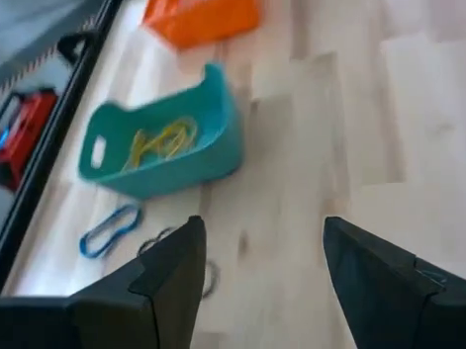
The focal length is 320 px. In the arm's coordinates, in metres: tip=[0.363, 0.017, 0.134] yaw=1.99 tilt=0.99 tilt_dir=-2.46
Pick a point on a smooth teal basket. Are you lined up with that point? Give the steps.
Smooth teal basket: pixel (205, 103)
Going straight down, the gripper lands at: (327, 309)
Offset right in the picture ≈ -0.086 m
Offset up in the picture ≈ 0.193 m
Picture right, in the arm's axes = (cos(yaw), sin(yaw)) = (cos(1.99), sin(1.99)) = (-0.407, 0.913)
Picture up, in the arm's axes = (-sin(yaw), cos(yaw)) = (-0.913, -0.407)
Move = offset right × picture right + offset up × picture up = -0.086 × (-0.407, 0.913) + 0.193 × (-0.913, -0.407) = (-0.141, -0.157) m
New position = tip + move = (0.363, 0.017) + (-0.141, -0.157) = (0.222, -0.140) m
Length of the move = √((-0.141)² + (-0.157)²) = 0.211 m
Lined up (within 0.02 m)? 0.211 ≥ 0.02, so no
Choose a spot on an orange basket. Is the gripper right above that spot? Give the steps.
Orange basket: pixel (193, 18)
Going straight down, the gripper lands at: (327, 309)
Offset right in the picture ≈ -0.101 m
Offset up in the picture ≈ 0.326 m
Picture right, in the arm's axes = (cos(yaw), sin(yaw)) = (cos(1.99), sin(1.99)) = (-0.407, 0.913)
Picture up, in the arm's axes = (-sin(yaw), cos(yaw)) = (-0.913, -0.407)
Move = offset right × picture right + offset up × picture up = -0.101 × (-0.407, 0.913) + 0.326 × (-0.913, -0.407) = (-0.257, -0.225) m
New position = tip + move = (0.363, 0.017) + (-0.257, -0.225) = (0.106, -0.208) m
Length of the move = √((-0.257)² + (-0.225)²) = 0.342 m
Lined up (within 0.02 m)? 0.342 ≥ 0.02, so no
